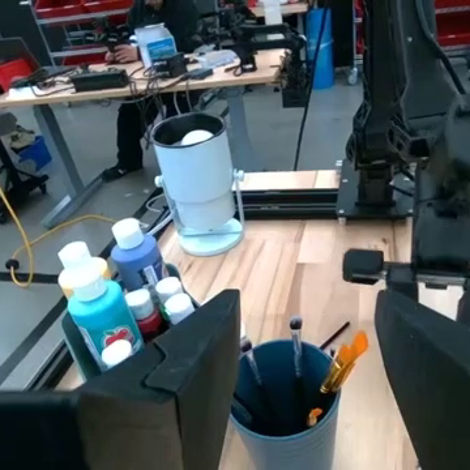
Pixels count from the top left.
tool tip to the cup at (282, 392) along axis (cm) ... 18
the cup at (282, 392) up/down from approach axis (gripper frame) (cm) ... down 18
